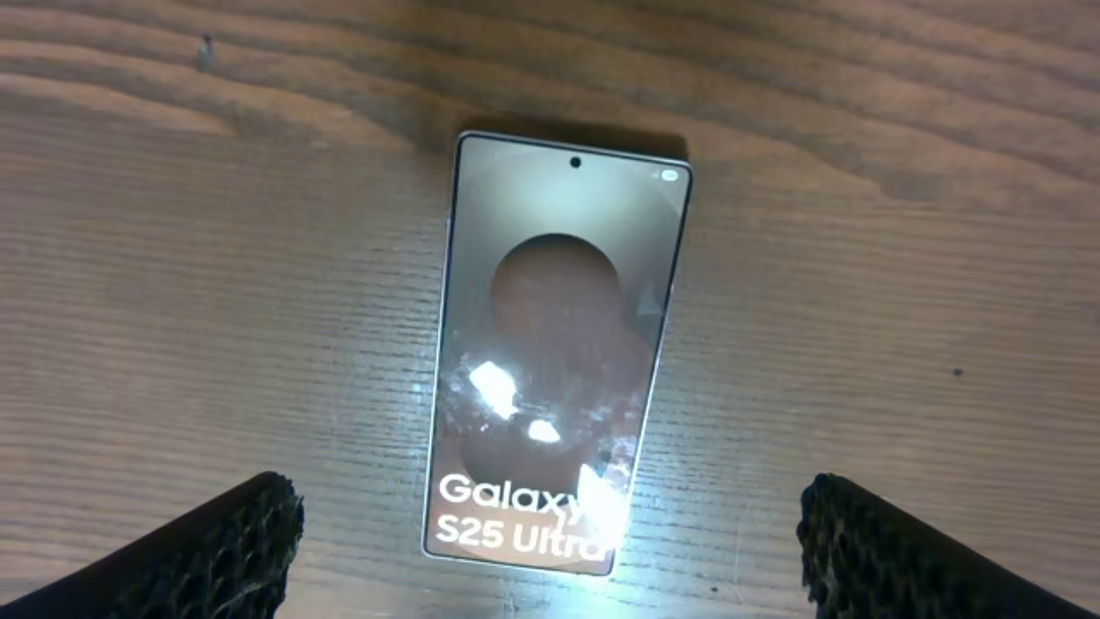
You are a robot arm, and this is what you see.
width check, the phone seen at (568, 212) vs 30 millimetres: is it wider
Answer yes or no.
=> Yes
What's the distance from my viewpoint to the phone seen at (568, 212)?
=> 180 millimetres
